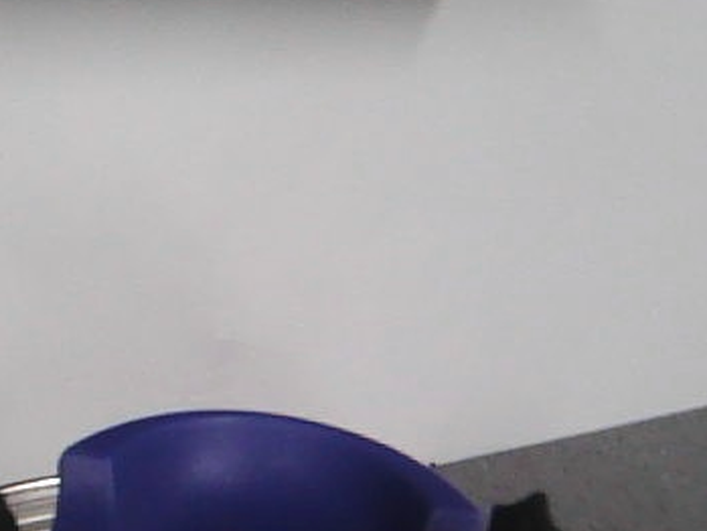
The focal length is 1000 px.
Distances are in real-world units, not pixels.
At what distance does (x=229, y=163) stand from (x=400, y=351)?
14.5 centimetres

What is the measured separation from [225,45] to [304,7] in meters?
0.037

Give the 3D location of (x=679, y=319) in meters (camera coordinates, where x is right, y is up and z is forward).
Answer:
(0.188, -0.031, 0.603)

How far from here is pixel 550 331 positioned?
551mm

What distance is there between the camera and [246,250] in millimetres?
431

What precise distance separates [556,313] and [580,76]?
5.10 inches

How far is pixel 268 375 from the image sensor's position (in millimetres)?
466

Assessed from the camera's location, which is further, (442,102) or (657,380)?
(657,380)

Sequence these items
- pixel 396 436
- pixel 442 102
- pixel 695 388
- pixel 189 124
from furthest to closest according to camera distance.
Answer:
pixel 695 388 > pixel 396 436 > pixel 442 102 > pixel 189 124

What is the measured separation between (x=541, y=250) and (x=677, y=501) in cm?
15.9

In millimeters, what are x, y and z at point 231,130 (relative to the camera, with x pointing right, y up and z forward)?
(-50, 55, 406)

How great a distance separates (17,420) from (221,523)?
292 millimetres

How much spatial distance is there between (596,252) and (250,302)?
0.660ft

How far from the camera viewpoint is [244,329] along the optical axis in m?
0.447

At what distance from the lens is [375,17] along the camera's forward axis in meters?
0.419

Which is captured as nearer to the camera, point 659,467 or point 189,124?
point 189,124

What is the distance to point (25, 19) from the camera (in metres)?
0.347

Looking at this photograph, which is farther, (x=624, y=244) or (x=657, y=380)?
(x=657, y=380)

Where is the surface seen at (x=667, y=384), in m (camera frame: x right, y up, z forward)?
(0.188, -0.072, 0.625)

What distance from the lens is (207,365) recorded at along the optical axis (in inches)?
17.52

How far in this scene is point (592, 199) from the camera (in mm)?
526

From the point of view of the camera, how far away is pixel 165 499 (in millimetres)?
141

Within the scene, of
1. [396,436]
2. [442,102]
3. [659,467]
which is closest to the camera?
[442,102]
